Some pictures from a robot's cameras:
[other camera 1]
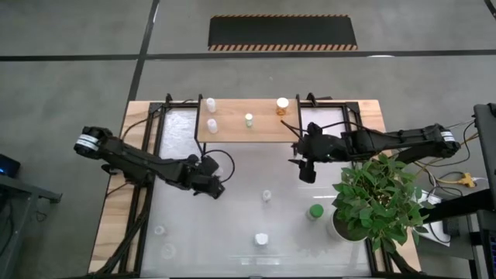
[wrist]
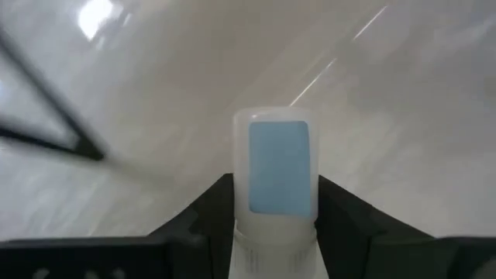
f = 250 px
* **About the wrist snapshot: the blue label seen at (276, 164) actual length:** 3 cm
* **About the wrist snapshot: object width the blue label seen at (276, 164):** 2 cm
